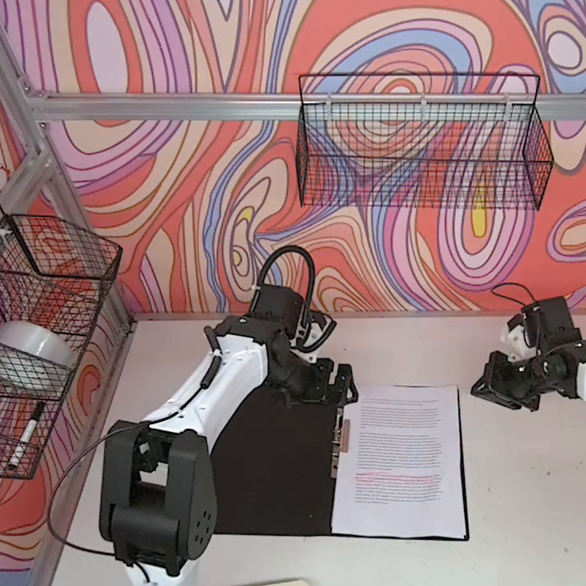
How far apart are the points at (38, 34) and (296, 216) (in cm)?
47.0
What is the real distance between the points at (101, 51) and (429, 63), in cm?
49.5
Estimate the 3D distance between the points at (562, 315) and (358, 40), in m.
0.515
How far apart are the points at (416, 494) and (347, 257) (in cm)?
50.2
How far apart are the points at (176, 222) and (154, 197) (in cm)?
5.8
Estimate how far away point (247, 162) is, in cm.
101.7
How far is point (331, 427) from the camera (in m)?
1.043
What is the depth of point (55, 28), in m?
0.846
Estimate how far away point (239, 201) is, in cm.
107.5
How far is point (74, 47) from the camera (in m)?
0.867
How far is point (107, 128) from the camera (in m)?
0.960
